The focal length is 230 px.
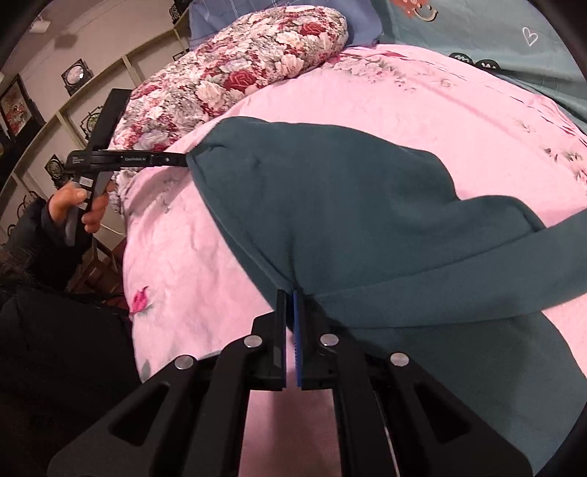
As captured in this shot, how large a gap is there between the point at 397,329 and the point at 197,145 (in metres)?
0.33

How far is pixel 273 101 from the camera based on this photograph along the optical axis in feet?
1.26

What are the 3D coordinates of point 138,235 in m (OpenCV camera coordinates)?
(-0.183, -0.005, 0.228)

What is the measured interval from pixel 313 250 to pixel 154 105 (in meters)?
0.52

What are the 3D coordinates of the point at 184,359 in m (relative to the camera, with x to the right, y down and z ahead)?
(-0.037, 0.042, 0.065)

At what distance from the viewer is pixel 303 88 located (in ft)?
1.27

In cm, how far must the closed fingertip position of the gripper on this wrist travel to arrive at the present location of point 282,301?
1.7

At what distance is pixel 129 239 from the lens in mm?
231

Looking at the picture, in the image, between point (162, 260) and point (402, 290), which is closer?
point (402, 290)

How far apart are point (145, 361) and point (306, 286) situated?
0.14m

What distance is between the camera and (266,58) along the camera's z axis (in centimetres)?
40.6

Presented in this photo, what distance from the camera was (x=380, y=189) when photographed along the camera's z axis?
0.15 m

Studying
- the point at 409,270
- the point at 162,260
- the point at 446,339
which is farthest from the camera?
the point at 162,260

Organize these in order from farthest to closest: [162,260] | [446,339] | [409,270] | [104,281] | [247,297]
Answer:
1. [104,281]
2. [162,260]
3. [247,297]
4. [409,270]
5. [446,339]

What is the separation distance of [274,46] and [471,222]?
574 millimetres

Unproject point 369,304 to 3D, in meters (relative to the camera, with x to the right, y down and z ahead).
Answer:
(0.045, 0.037, 0.120)

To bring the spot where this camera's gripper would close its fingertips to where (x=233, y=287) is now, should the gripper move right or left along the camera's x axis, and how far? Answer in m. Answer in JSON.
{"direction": "left", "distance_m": 0.042}

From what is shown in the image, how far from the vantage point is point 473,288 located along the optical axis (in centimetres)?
10.1

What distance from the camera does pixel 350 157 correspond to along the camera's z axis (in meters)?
0.17

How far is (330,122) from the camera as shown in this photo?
0.893 ft

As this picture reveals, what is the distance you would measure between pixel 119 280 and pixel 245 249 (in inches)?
66.24

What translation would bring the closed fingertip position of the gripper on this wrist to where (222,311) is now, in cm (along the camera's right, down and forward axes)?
(-4.8, 1.3, 1.5)

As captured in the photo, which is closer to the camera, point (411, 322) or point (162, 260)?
point (411, 322)

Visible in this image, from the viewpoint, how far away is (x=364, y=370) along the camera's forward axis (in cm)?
6.1

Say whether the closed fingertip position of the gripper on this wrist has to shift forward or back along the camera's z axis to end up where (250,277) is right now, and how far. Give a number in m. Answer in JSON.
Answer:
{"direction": "forward", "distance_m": 0.025}

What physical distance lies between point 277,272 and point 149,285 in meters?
0.12

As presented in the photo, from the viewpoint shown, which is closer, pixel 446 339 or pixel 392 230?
pixel 446 339
